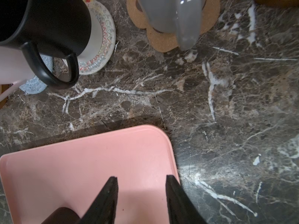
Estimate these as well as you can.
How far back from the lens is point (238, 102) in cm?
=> 16.2
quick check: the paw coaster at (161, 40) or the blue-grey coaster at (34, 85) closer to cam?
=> paw coaster
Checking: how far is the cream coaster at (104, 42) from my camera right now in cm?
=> 18.4
